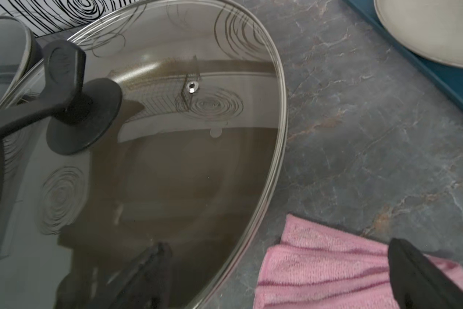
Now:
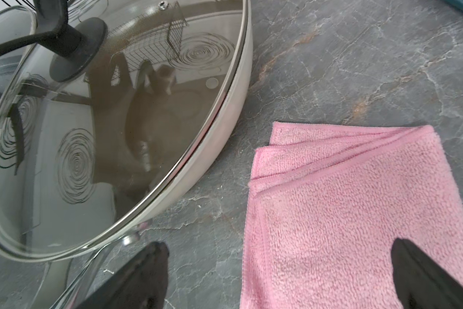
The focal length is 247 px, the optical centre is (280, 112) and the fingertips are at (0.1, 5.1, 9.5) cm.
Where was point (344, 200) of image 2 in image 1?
out of view
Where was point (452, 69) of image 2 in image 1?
out of view
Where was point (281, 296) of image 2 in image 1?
out of view
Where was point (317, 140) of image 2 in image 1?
[336, 251]
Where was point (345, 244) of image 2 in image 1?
out of view
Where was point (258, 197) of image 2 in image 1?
out of view
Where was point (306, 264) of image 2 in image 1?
out of view
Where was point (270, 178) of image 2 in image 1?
[281, 289]
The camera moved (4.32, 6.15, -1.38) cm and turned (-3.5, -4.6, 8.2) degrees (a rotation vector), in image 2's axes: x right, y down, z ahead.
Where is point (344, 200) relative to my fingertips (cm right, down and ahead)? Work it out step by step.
In image 1: out of view, so can't triangulate
Depth ≈ 18.8 cm
Right of the camera ≈ 4.9 cm
Down from the camera ≈ 6.3 cm
Offset = (right, down, depth) - fingertips = (4.9, 6.3, 18.8) - (0.1, 5.1, 9.5) = (4.8, 1.2, 9.3) cm
Between the fingers? no
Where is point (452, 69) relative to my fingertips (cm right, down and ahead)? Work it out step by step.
In image 1: out of view, so can't triangulate
Depth ≈ 20.5 cm
Right of the camera ≈ 14.3 cm
Down from the camera ≈ -3.3 cm
Offset = (right, down, depth) - fingertips = (14.3, -3.3, 20.5) - (0.1, 5.1, 9.5) = (14.2, -8.4, 11.0) cm
Between the fingers? no
